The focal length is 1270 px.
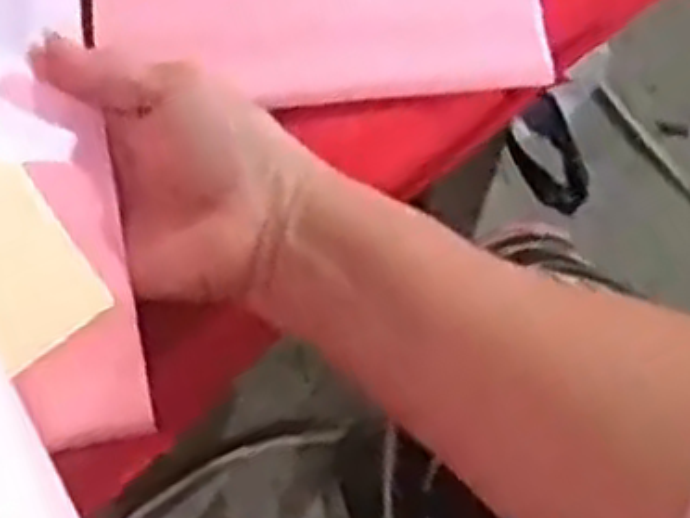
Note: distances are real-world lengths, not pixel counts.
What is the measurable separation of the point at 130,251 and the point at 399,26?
160mm

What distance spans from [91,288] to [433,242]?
4.39 inches

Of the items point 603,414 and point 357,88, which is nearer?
point 603,414

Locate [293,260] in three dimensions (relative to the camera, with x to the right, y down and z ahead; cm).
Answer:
(-1.7, 0.0, 42.1)

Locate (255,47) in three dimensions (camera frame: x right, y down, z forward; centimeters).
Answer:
(-3.8, -8.9, 52.8)

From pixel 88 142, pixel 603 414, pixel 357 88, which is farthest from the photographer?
pixel 357 88

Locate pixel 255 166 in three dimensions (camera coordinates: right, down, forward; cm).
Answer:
(-3.0, -3.1, 42.7)

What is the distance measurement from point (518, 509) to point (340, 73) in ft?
0.694

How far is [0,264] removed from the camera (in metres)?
0.405

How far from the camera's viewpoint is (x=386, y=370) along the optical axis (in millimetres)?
402

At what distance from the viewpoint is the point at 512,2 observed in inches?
20.26

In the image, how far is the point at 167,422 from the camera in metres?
0.561

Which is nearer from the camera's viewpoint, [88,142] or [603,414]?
[603,414]

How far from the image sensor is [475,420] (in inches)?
15.15

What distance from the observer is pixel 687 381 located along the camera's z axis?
350 millimetres

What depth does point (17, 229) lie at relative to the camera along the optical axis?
41.2cm

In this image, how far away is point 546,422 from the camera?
370 millimetres

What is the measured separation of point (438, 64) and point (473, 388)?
0.178 m

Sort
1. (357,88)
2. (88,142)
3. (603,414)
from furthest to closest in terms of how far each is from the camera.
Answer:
(357,88) > (88,142) > (603,414)

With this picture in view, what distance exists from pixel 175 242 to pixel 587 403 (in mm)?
152

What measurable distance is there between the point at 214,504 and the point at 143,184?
546 mm

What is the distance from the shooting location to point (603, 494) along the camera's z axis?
1.191 feet
